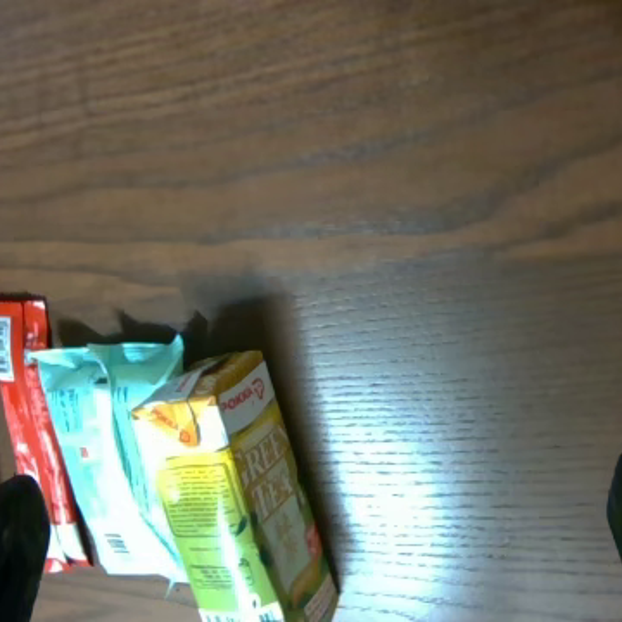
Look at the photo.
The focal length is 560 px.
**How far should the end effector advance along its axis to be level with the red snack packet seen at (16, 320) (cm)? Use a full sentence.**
Ignoring sideways offset, the red snack packet seen at (16, 320) is ahead of the fingertips along the gripper's axis by 18 cm.

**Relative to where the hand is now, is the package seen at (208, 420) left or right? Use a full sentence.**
The side of the gripper that the package seen at (208, 420) is on is the left.

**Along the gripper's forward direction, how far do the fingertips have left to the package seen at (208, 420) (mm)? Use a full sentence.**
Along where the gripper points, the separation between its tips and the package seen at (208, 420) is 100 mm.

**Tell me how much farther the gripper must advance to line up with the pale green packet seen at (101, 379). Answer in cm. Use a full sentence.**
Along the gripper's pointing direction, the pale green packet seen at (101, 379) lies ahead of the fingertips by 14 cm.

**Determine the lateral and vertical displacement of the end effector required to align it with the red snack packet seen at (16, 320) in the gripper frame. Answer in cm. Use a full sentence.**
In the gripper frame, pointing the fingers straight at the red snack packet seen at (16, 320) calls for a shift of 15 cm left and 5 cm down.

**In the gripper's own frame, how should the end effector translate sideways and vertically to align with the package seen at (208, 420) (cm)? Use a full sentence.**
To line the gripper up with the package seen at (208, 420) in its own frame, it should move 4 cm left and 5 cm down.

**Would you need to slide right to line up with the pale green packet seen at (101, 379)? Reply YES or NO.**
NO

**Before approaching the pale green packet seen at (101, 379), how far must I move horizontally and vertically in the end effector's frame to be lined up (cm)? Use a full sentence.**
The in-plane displacement from the gripper axis to the pale green packet seen at (101, 379) amounts to 10 cm left and 6 cm down.

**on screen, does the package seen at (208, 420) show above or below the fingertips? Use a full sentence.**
In the image, the package seen at (208, 420) is above the fingertips.

